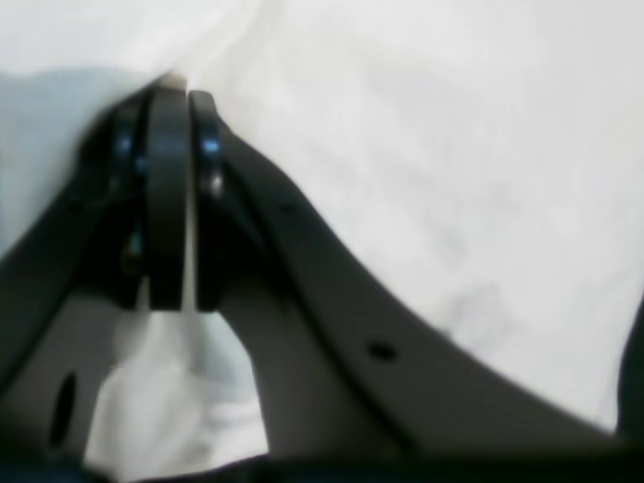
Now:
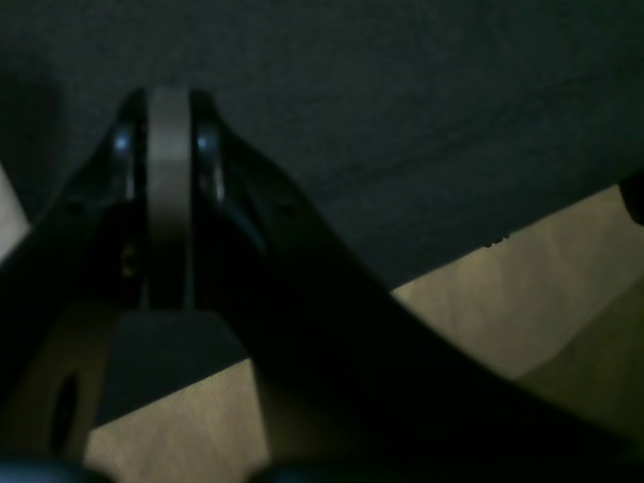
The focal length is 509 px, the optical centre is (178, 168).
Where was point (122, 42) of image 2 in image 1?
out of view
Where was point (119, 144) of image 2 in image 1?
on the gripper
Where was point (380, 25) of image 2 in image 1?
out of view
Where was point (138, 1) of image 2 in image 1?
out of view
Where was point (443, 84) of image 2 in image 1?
out of view
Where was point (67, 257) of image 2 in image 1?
on the gripper
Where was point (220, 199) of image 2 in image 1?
on the gripper
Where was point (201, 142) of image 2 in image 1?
on the gripper
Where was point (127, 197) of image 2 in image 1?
on the gripper
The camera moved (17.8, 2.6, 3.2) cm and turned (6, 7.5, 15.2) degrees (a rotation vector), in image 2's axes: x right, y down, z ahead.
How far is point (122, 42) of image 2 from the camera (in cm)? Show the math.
Same point in image 1: out of view, so can't triangulate
Depth ~ 16.6 cm
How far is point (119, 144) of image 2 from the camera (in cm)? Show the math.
Same point in image 1: it moves with the camera, so can't triangulate
Depth ~ 9.3 cm
